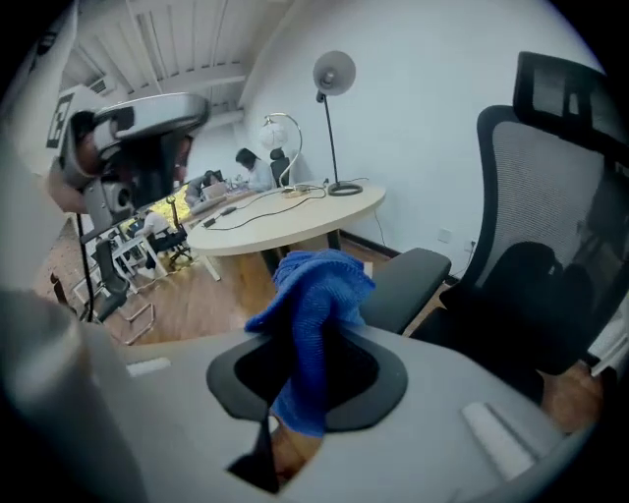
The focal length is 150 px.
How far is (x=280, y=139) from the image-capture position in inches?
20.69

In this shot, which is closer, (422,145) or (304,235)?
(304,235)

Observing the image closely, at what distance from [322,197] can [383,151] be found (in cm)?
67.4

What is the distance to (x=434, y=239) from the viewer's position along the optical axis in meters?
0.78

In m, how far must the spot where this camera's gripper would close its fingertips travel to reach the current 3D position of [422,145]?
0.98

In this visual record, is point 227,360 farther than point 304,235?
No

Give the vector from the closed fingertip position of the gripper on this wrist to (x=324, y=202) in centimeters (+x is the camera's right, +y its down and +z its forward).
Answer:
(3.7, -20.3, 35.7)

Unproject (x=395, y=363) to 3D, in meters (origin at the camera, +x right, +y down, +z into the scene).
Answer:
(0.032, 0.046, 0.046)

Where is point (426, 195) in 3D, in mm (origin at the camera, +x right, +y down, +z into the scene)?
(646, -314, 724)

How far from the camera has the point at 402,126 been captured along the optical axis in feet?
2.05

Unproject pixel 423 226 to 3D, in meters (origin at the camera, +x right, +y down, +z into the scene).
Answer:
(0.681, -0.147, 0.816)

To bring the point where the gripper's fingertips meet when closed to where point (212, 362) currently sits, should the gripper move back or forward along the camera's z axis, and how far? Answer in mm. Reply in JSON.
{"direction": "back", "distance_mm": 63}

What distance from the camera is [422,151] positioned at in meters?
0.62

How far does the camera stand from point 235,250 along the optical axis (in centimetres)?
32.4

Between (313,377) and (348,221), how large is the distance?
1.064ft

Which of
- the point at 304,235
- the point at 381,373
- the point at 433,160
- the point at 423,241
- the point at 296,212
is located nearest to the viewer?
the point at 381,373

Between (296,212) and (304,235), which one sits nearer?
(304,235)

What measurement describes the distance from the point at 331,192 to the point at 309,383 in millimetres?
552

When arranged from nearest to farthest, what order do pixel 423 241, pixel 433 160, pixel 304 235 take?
1. pixel 304 235
2. pixel 433 160
3. pixel 423 241

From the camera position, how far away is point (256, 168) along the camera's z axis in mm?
1435

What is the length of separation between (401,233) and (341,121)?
959 millimetres

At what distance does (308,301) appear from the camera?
0.276 ft

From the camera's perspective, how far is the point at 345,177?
3.839ft

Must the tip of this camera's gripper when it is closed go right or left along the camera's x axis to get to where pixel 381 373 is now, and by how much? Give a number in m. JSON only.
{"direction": "right", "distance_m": 0.031}

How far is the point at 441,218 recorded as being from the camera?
0.70 meters

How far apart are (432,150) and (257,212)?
3.009 ft

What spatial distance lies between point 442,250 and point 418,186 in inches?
16.55
